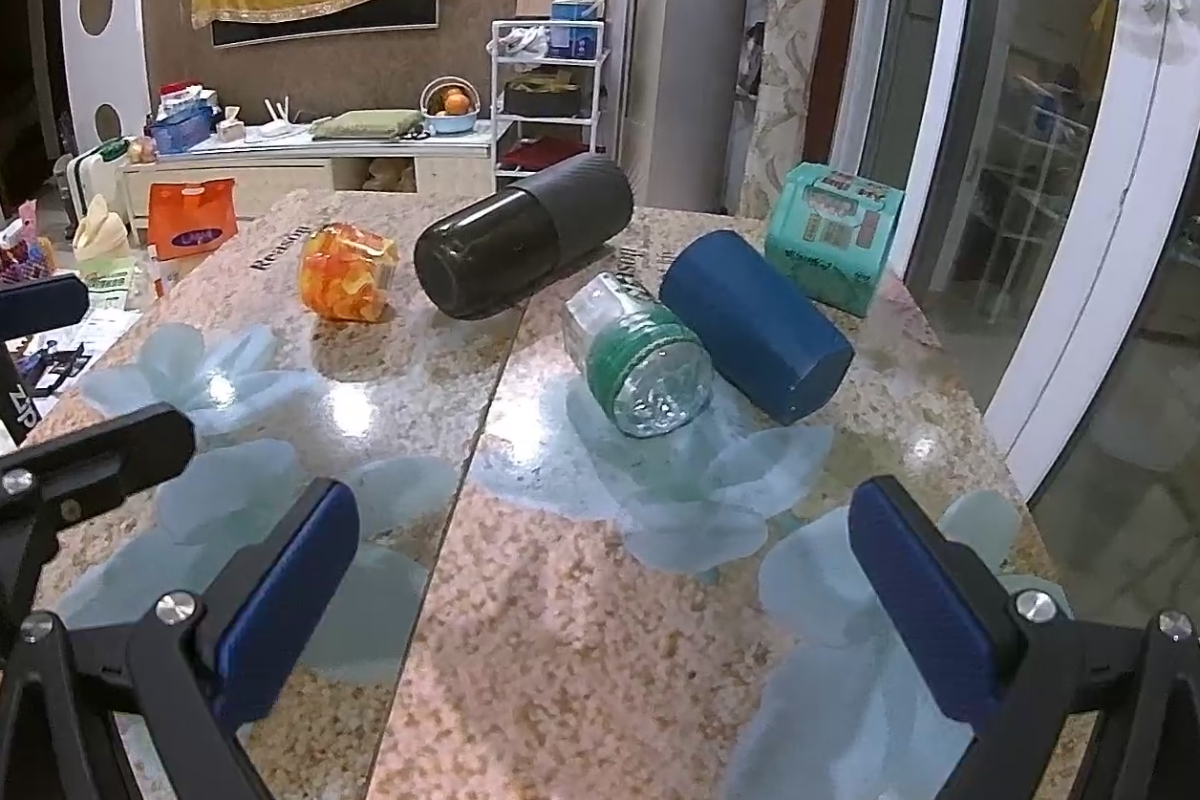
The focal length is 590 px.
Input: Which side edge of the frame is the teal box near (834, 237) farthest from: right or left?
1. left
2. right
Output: 1
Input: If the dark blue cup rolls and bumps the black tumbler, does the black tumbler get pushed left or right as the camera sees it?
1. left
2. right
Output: 1
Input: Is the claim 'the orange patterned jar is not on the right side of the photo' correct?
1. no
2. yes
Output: 2
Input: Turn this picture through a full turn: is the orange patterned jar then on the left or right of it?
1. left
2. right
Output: 1
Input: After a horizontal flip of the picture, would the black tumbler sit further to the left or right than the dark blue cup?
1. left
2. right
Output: 2
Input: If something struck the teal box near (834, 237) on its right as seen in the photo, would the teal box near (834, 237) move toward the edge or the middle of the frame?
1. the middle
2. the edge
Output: 1
